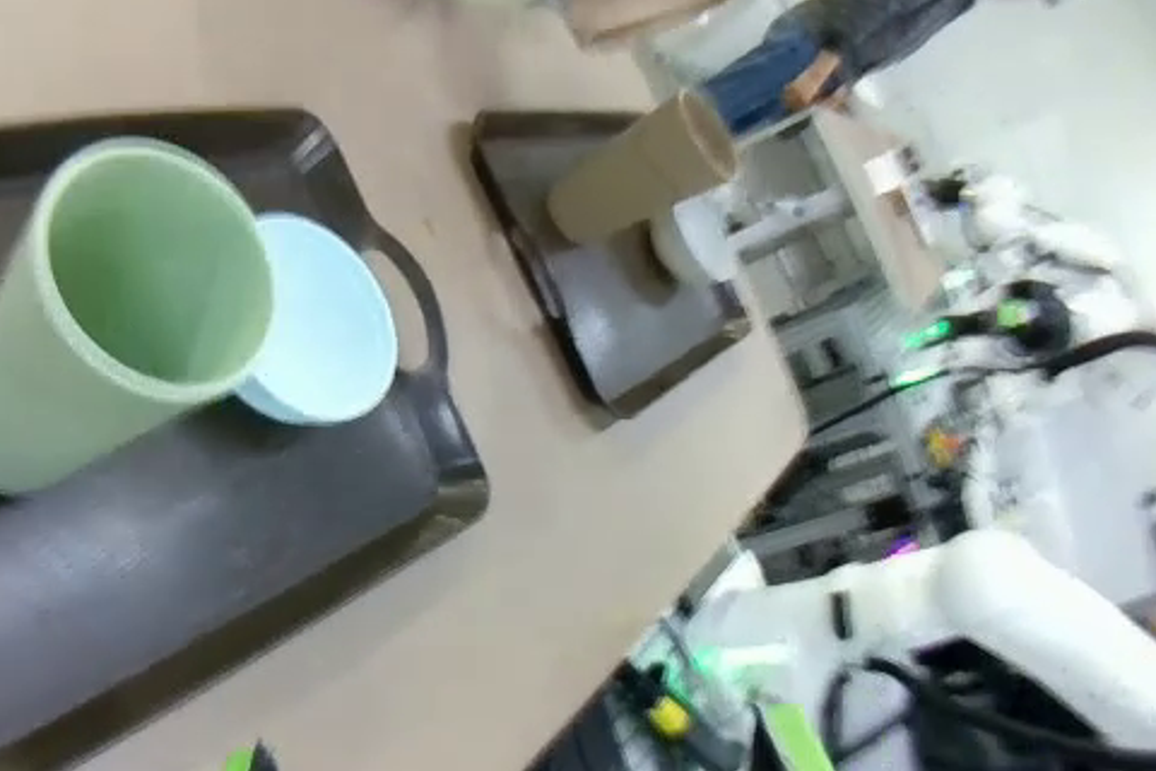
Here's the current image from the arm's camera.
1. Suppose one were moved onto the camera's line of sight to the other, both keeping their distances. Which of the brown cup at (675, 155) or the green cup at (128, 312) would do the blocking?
the green cup
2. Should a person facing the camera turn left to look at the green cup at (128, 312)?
no
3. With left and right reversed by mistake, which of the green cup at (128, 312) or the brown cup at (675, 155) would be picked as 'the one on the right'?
the green cup
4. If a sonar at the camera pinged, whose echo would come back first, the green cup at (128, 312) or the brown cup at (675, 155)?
the green cup
